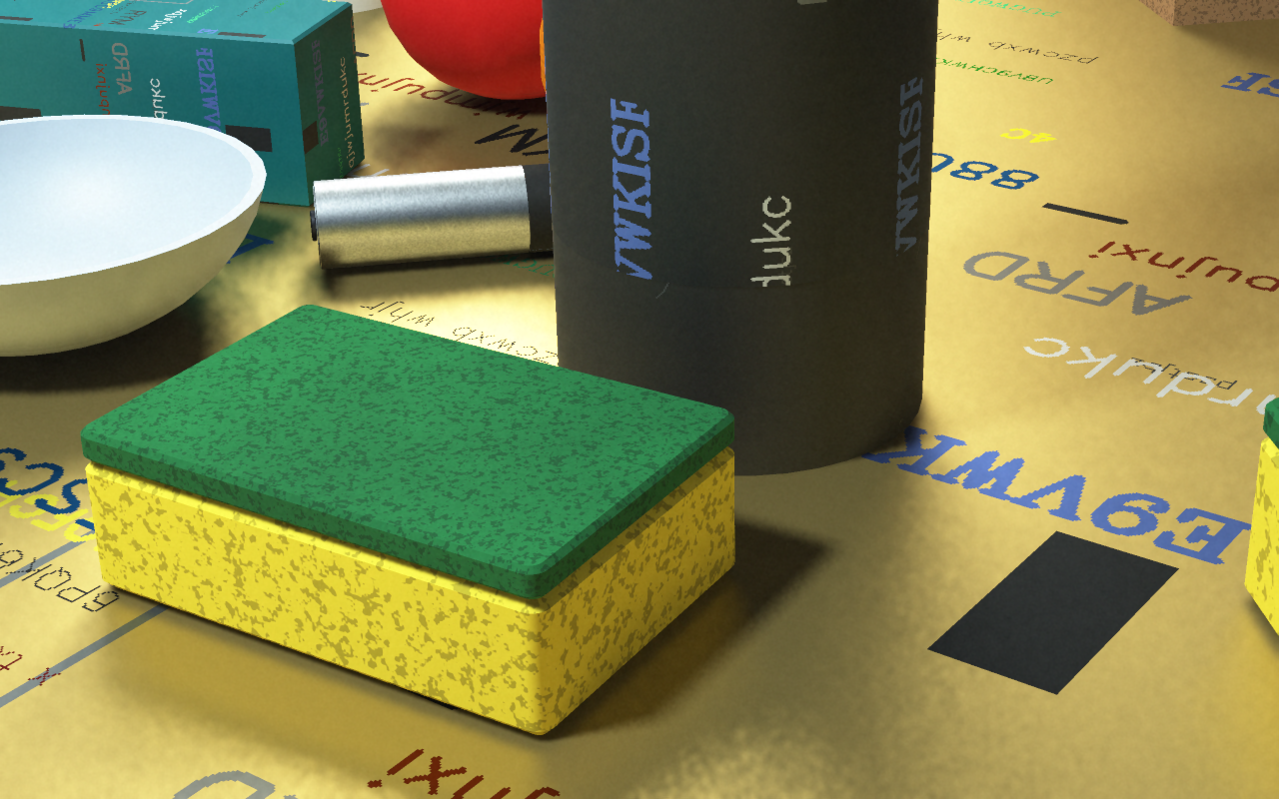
The sponge located at (418, 508) and the battery located at (432, 216): how much farther off is the second one in cm? No need to be exact. Answer in a sentence.
The front-to-back separation from the sponge located at (418, 508) back to the battery located at (432, 216) is 16cm.
I'm checking: the spot at (154, 145) further than 120cm from the camera? (Y/N)
N
How far off is the spot at (868, 93) from whoever took this picture in cm? No need to be exact. Answer in a sentence.
The estimated depth of the spot at (868, 93) from the camera is 40cm.
What's the camera's distance to the spot at (353, 323) in cm? No need to be exact. Answer in a sentence.
From where the picture was taken, the spot at (353, 323) is about 42cm away.
From the battery located at (432, 216), how far is the spot at (513, 535) in cm? No need to be exact. Answer in a sentence.
Taking depth into account, the battery located at (432, 216) and the spot at (513, 535) are 18cm apart.
what is distance between the sponge located at (418, 508) and the spot at (388, 401)
Use cm. No need to be exact. Answer in a sentence.
From the sponge located at (418, 508) to the spot at (388, 401) it is 4cm.
